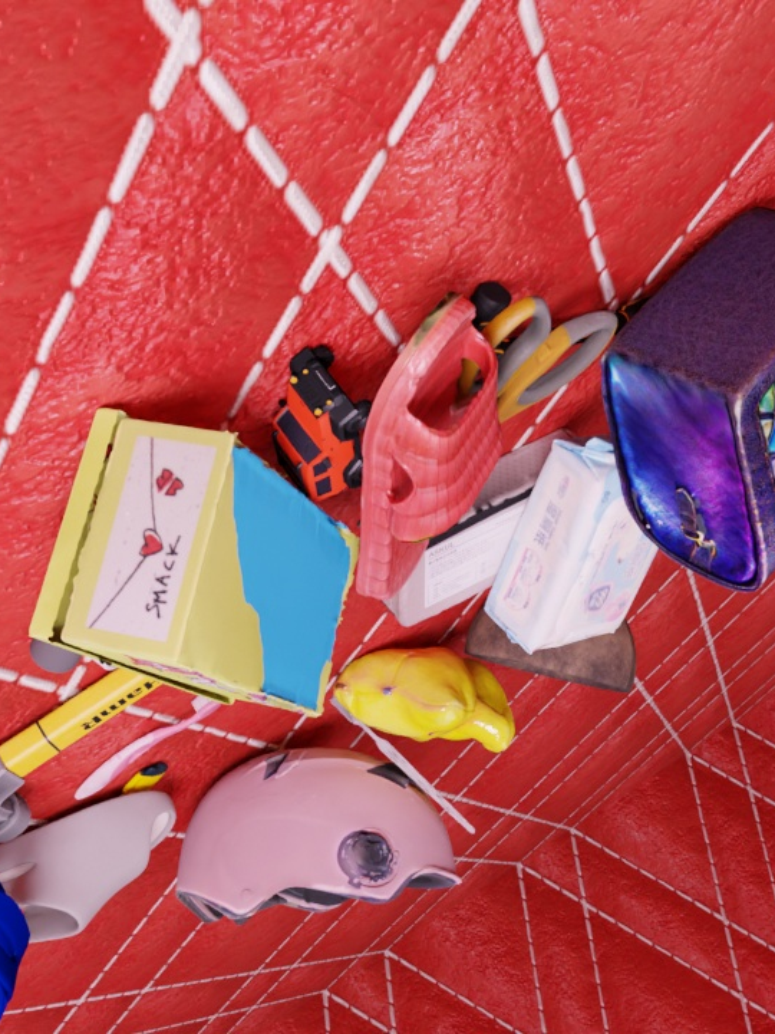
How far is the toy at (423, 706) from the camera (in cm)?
120.5
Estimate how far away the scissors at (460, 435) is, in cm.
83.0
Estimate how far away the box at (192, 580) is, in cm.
72.1
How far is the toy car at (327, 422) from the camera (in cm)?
73.6
